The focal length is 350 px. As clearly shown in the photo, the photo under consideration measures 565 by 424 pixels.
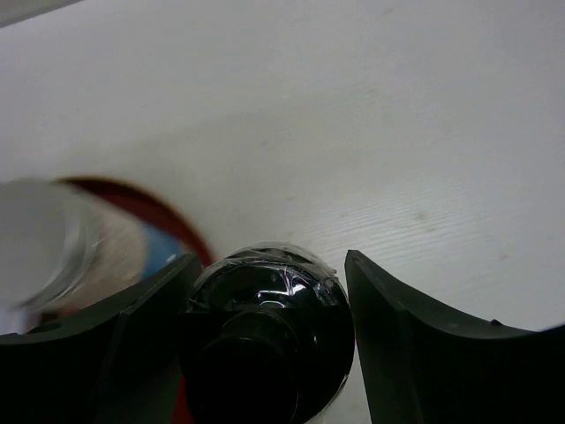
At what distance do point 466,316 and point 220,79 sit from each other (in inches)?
12.64

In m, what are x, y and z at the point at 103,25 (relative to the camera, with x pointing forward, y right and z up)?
(0.380, -0.200, 0.210)

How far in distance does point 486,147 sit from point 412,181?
68 mm

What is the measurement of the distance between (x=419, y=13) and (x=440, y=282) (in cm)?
25.3

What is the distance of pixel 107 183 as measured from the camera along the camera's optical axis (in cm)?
30.2

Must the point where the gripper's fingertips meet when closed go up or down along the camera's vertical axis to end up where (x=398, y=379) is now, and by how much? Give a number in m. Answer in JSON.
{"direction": "down", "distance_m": 0.021}

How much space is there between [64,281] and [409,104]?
28.8cm

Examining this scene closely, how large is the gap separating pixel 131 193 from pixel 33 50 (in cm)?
23.3

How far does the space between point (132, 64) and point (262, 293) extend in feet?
1.147

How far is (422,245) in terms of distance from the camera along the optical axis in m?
0.273

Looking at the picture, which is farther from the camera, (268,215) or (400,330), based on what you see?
(268,215)

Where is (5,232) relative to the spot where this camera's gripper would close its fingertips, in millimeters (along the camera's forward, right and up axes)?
(9, -123, 11)

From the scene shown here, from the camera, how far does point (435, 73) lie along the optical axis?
310 mm

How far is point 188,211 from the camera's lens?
30.8cm

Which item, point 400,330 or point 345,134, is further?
point 345,134

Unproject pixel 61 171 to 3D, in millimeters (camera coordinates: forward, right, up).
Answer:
(337, -218, 42)

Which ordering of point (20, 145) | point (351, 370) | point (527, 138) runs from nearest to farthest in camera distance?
1. point (351, 370)
2. point (527, 138)
3. point (20, 145)

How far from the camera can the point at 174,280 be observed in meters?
0.114

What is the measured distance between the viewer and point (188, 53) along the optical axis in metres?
0.354

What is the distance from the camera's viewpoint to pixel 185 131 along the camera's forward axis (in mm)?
330

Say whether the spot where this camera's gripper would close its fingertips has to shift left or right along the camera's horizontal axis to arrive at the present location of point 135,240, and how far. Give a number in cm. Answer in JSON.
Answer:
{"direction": "left", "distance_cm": 7.8}

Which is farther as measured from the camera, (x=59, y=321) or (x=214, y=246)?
(x=214, y=246)

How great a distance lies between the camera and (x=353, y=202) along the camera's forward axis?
11.42 inches

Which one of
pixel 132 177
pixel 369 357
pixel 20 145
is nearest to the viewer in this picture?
pixel 369 357

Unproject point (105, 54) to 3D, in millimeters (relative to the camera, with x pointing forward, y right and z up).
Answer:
(369, -192, 173)

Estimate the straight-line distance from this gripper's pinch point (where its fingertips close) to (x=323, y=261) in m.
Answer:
0.138

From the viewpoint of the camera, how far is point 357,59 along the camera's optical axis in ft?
1.066
